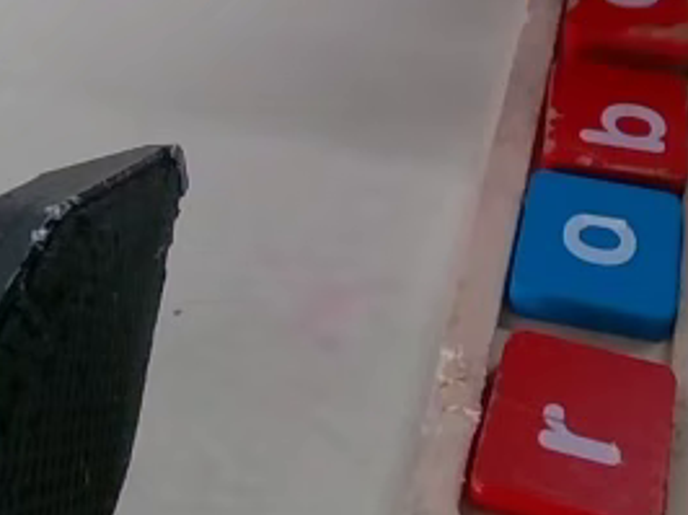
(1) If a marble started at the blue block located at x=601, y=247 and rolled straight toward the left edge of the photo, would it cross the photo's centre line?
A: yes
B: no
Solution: A
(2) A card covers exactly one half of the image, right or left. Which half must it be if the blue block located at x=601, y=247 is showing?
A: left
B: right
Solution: A
